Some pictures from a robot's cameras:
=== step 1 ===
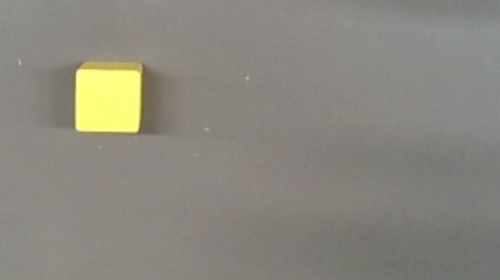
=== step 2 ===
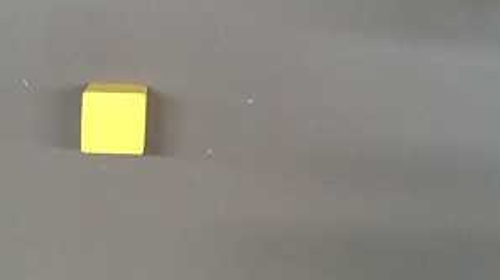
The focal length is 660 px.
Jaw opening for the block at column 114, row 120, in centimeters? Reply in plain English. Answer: Around 5.2 centimeters, I'd say.
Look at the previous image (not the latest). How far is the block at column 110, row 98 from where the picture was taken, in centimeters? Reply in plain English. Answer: 49.8 centimeters from the camera.
